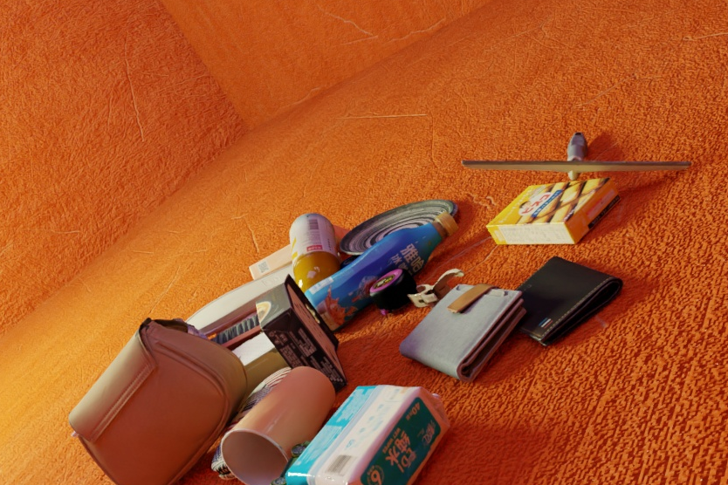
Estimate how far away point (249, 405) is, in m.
0.86
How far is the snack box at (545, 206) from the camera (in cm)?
92.7
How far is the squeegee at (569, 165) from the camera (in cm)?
99.2
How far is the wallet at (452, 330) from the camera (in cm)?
80.1
